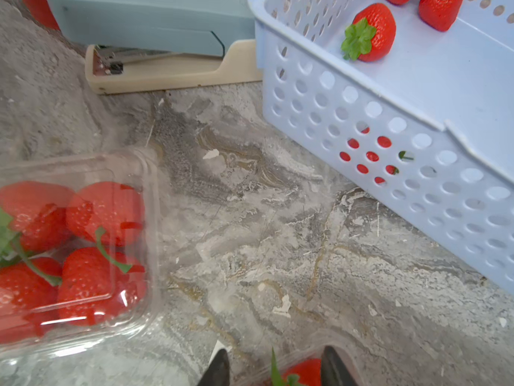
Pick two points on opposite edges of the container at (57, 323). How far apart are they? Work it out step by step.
Actual size ≈ 12.8 cm
Edges: (33, 161), (55, 354)
Apparent size = √((55 - 33)² + (354 - 161)²) = 194 px
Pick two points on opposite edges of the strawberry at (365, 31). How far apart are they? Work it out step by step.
Actual size ≈ 4.2 cm
Edges: (347, 27), (394, 38)
Apparent size = √((394 - 347)² + (38 - 27)²) = 48 px
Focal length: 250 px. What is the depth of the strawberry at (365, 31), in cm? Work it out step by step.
Distance = focal length · actual size / apparent size = 250 · 4.2 / 48 = 21.9 cm
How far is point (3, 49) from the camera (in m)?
0.213
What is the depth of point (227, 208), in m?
0.186
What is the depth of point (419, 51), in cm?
25.3
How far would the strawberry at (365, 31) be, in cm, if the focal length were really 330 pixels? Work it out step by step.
Distance = focal length · actual size / apparent size = 330 · 4.2 / 48 = 28.9 cm
